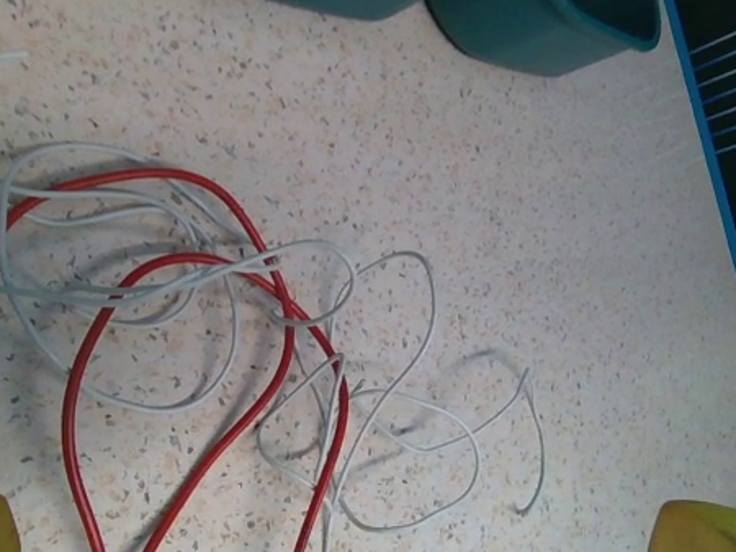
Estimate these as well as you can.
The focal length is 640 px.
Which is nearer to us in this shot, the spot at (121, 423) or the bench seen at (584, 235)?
the spot at (121, 423)

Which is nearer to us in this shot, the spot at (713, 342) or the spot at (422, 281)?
the spot at (422, 281)

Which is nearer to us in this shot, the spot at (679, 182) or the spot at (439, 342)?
the spot at (439, 342)

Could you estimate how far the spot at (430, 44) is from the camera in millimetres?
339 mm

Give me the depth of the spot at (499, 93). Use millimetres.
380 mm

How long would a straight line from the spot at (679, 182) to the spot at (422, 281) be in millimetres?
374 mm

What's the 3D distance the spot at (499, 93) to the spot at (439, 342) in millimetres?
170 mm

